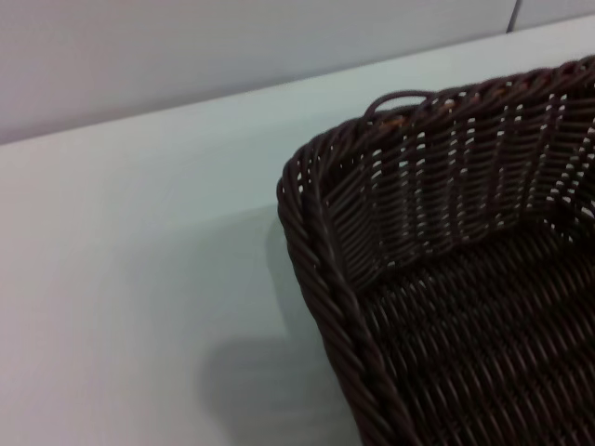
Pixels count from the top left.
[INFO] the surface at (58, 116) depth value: 418 millimeters
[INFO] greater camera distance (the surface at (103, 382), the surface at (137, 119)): The surface at (137, 119)
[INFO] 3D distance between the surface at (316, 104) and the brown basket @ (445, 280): 169 millimeters
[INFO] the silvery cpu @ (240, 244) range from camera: Not visible
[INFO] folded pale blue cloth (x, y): No folded pale blue cloth visible
